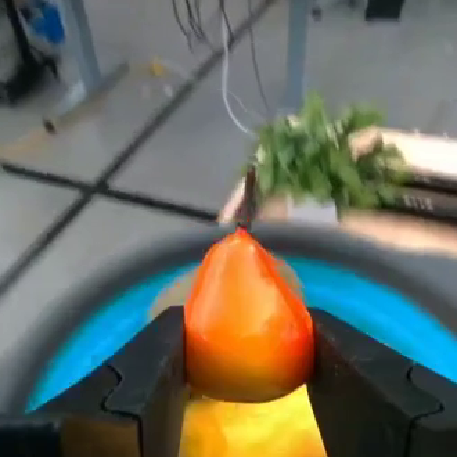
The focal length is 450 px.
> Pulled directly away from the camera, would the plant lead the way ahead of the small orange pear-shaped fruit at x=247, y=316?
yes
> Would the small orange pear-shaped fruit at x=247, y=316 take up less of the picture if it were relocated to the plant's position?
yes
